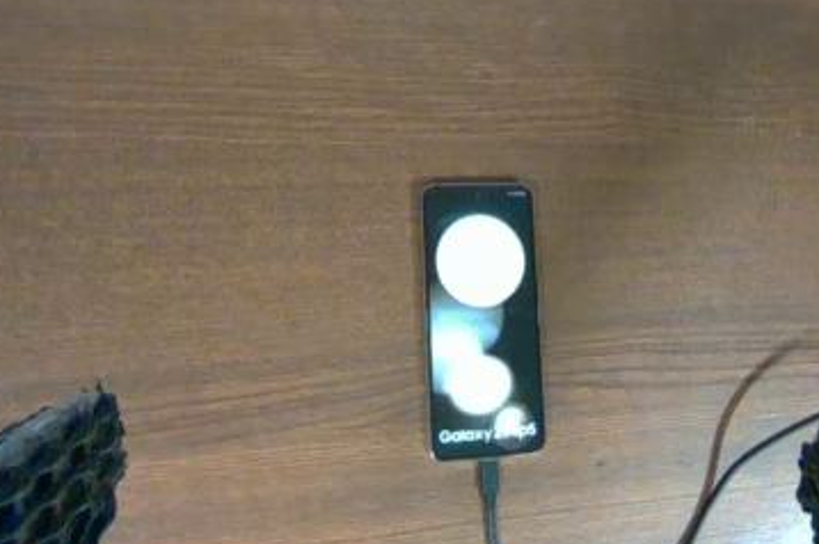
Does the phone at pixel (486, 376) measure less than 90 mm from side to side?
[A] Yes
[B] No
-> [A] Yes
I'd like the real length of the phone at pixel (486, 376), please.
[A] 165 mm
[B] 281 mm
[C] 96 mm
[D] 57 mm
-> [A] 165 mm
